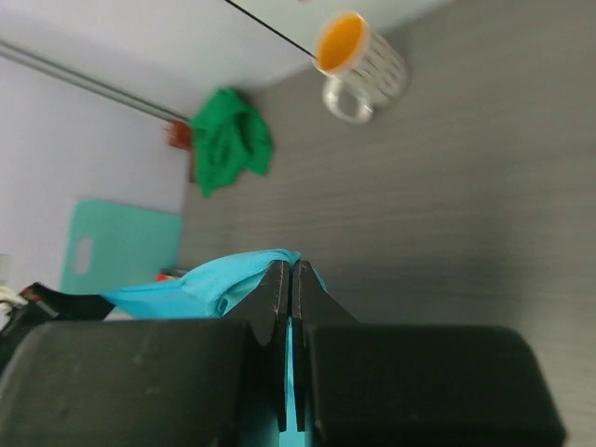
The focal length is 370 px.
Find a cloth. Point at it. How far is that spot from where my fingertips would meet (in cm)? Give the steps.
Where the fingertips would meet: at (292, 267), depth ≈ 14.9 cm
Cloth: at (230, 132), depth ≈ 75.1 cm
Ahead = object depth − fingertip depth = 75.1 − 14.9 = 60.2 cm
Right of the fingertips ≈ -13.9 cm
Down from the fingertips ≈ -20.4 cm
Distance = √(ahead² + right² + down²) = √(60.2² + (-13.9)² + (-20.4)²) = 65.1 cm
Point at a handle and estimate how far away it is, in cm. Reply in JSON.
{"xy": [333, 86], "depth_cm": 49.9}
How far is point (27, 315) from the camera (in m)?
0.436
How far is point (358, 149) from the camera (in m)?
0.589
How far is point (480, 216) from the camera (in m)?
0.442
